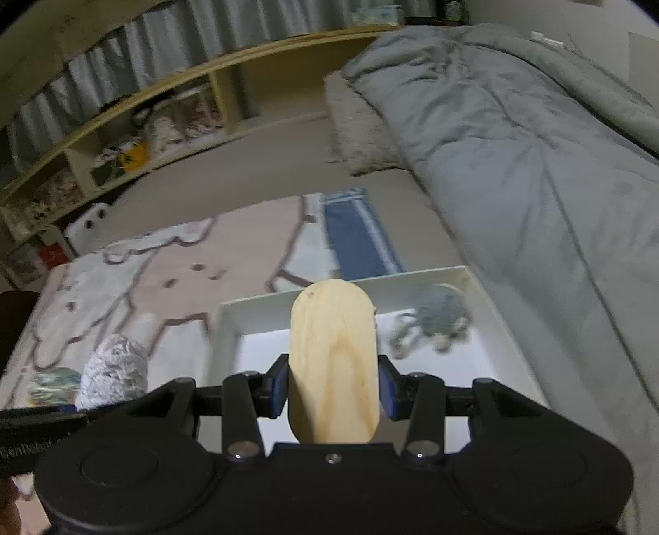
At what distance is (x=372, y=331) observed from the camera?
0.135 meters

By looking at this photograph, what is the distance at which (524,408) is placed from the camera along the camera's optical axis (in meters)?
0.069

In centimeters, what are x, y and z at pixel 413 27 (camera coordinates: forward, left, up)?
(53.9, -19.1, 64.1)

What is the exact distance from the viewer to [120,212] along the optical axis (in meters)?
0.727

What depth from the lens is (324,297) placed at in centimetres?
14.1

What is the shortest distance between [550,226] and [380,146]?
437 millimetres

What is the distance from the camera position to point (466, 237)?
1.233 ft

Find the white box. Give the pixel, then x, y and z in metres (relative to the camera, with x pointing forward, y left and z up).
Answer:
(489,329), at (0.269, -0.148, -0.042)

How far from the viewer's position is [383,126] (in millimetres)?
600

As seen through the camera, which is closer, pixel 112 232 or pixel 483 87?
pixel 483 87

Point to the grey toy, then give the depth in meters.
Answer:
(439, 325), 0.280 meters

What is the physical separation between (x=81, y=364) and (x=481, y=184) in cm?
63.3

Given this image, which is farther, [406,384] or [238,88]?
[238,88]

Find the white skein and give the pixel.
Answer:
[115,373]

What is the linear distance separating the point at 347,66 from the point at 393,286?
57.2 centimetres

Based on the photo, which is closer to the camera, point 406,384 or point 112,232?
point 406,384

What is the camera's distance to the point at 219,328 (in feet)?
0.958

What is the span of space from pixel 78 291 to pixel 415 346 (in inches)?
25.24

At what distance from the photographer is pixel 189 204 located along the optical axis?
649mm

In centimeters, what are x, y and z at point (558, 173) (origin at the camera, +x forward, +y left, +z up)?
(28.1, -26.9, 13.7)
